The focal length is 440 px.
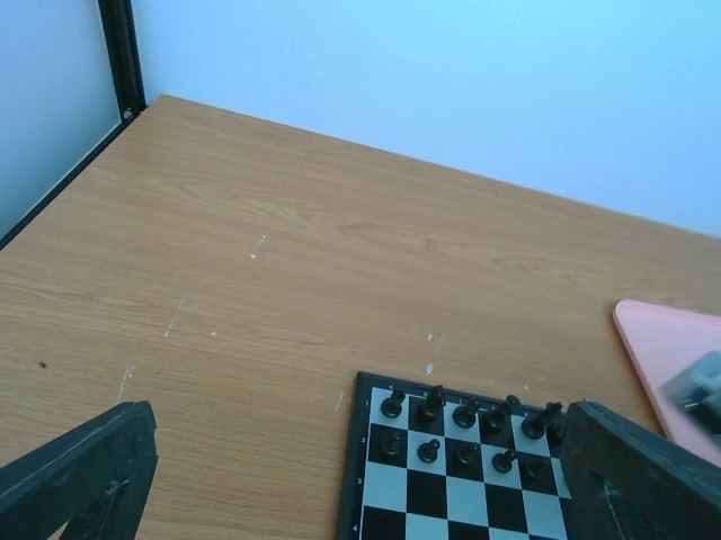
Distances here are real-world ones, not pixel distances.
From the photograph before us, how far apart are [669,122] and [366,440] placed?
0.605 meters

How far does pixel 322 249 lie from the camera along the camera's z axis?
0.504 meters

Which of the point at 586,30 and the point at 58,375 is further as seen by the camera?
the point at 586,30

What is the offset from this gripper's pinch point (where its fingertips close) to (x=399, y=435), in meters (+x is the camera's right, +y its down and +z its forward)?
(0.034, 0.096, 0.255)

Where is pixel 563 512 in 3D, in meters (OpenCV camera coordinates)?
(0.162, 0.188, 0.341)

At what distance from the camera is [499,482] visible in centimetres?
34.6

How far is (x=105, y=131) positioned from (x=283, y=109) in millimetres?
258

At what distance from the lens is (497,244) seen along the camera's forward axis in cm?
58.4

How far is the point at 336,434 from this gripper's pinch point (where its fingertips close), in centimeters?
28.4

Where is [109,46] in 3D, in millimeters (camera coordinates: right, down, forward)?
(-331, -304, 586)

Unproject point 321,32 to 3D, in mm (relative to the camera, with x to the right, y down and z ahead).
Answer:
(-45, -315, 572)

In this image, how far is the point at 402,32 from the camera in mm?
561

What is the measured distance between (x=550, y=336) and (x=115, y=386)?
0.432 metres

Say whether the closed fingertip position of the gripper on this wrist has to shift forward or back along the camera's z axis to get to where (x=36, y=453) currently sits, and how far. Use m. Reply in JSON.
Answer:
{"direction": "back", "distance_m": 0.027}

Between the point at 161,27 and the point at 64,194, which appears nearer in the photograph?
the point at 64,194

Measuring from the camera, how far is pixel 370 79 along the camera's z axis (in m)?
0.610

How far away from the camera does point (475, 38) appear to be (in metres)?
0.557

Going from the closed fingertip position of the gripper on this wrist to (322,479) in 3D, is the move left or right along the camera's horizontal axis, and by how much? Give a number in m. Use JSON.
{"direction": "left", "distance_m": 0.026}

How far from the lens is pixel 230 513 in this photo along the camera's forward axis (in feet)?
0.999

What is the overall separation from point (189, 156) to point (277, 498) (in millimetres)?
432

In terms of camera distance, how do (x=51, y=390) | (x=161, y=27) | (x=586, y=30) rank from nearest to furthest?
(x=51, y=390) → (x=586, y=30) → (x=161, y=27)

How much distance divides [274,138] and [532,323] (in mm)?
430

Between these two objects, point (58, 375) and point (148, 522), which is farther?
point (58, 375)

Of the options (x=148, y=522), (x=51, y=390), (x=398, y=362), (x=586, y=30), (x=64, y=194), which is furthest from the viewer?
(x=586, y=30)

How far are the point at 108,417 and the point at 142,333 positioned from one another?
0.333m

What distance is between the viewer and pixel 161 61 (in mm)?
622

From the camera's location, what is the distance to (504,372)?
0.442 m
